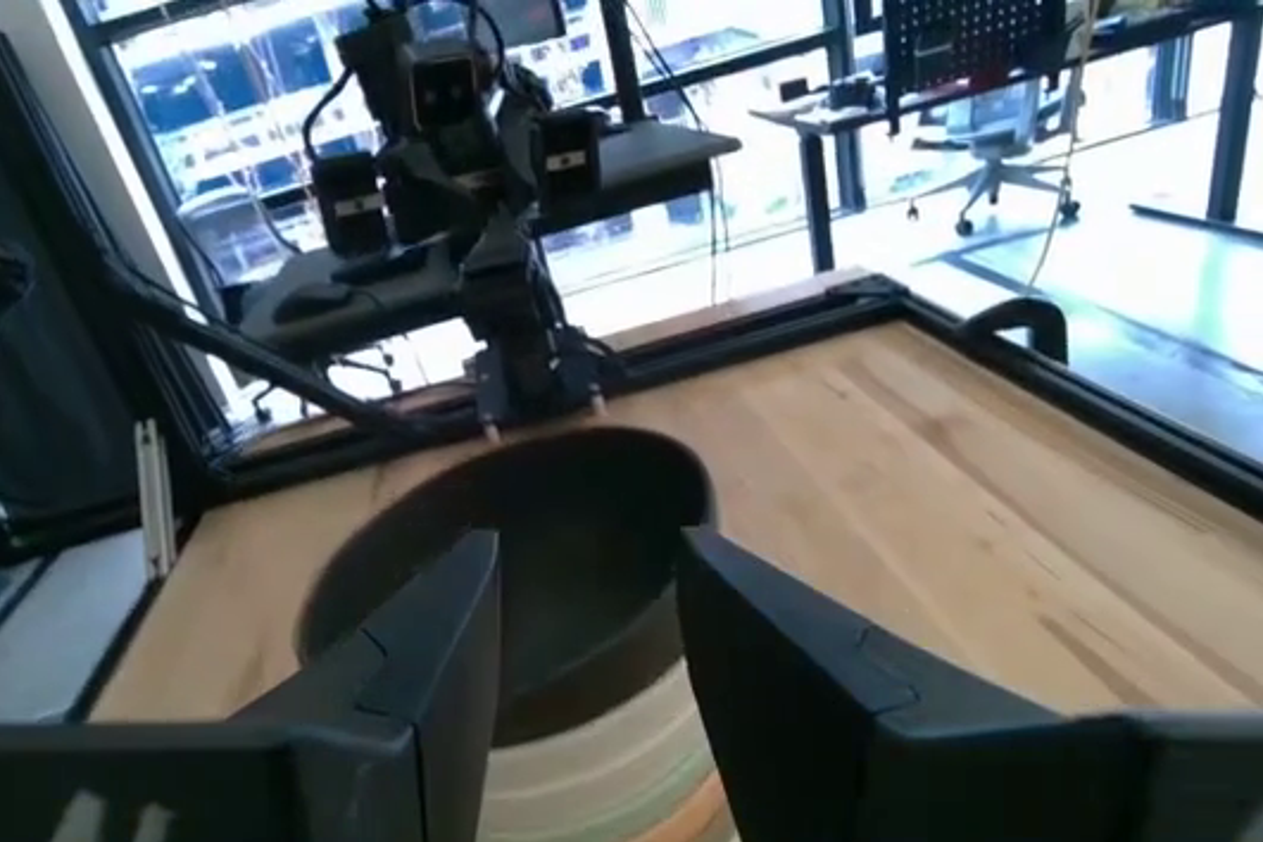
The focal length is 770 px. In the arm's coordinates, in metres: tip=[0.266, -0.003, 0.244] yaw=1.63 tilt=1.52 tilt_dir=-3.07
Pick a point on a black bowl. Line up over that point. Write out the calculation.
Black bowl: pixel (591, 498)
Where the gripper would land: below the picture
Gap right in the picture ≈ -0.007 m
Gap up in the picture ≈ 0.187 m
Picture right, in the arm's axes = (cos(yaw), sin(yaw)) = (cos(1.63), sin(1.63)) = (-0.059, 0.998)
Picture up, in the arm's axes = (-sin(yaw), cos(yaw)) = (-0.998, -0.059)
Move = gap right × picture right + gap up × picture up = -0.007 × (-0.059, 0.998) + 0.187 × (-0.998, -0.059) = (-0.186, -0.018) m
New position = tip + move = (0.266, -0.003) + (-0.186, -0.018) = (0.080, -0.021) m
Length of the move = √((-0.186)² + (-0.018)²) = 0.187 m
Lined up before the move (within 0.02 m)? 0.187 ≥ 0.02, so no
